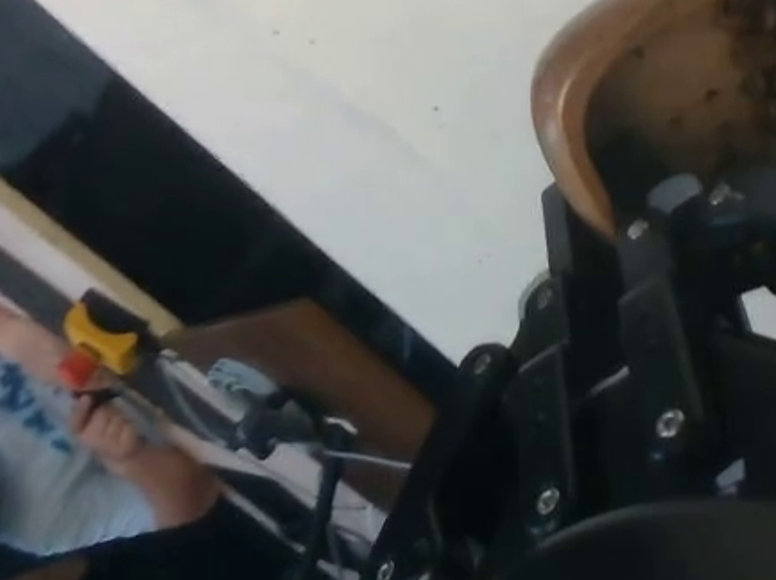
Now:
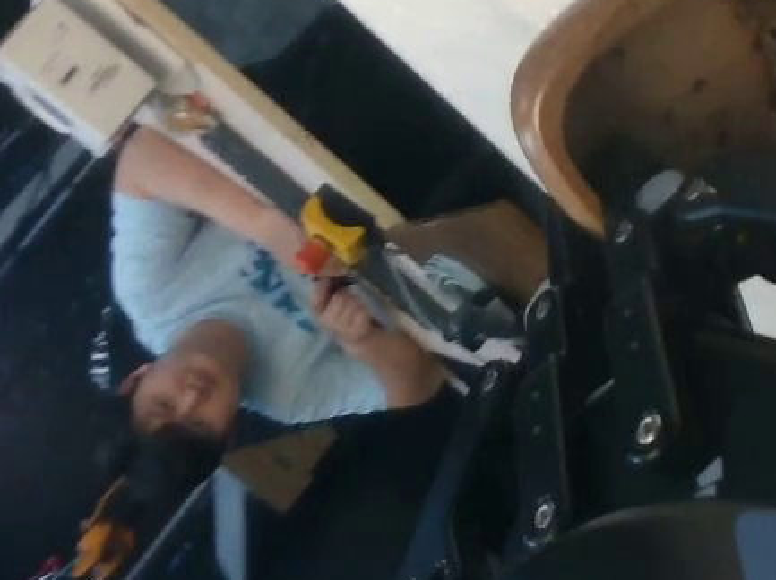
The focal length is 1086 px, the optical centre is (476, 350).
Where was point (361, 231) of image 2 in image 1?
[133, 338]
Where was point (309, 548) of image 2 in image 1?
out of view
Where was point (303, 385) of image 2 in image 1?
[59, 511]
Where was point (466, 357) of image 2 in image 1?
[248, 466]
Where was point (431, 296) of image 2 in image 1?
[211, 404]
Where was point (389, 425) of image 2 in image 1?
[153, 549]
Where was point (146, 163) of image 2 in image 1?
out of view
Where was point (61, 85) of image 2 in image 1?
out of view
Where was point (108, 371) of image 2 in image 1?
out of view
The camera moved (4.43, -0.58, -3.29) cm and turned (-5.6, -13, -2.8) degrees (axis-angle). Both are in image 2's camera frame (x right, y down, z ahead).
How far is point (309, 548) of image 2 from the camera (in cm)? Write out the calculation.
Same point in image 1: out of view, so can't triangulate
Depth ≈ 338.1 cm
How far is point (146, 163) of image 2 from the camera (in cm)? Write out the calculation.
Same point in image 1: out of view, so can't triangulate
Depth ≈ 171.3 cm
